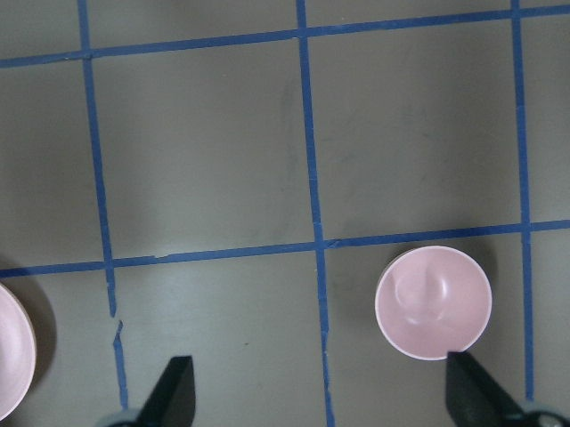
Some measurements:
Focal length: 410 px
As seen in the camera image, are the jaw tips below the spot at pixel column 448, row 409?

No.

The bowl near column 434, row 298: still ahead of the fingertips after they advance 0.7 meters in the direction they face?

No.

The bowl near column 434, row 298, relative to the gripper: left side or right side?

right

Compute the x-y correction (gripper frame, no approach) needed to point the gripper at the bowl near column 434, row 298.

Right: 0.155 meters, down: 0.071 meters.

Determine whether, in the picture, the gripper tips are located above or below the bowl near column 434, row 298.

Below.

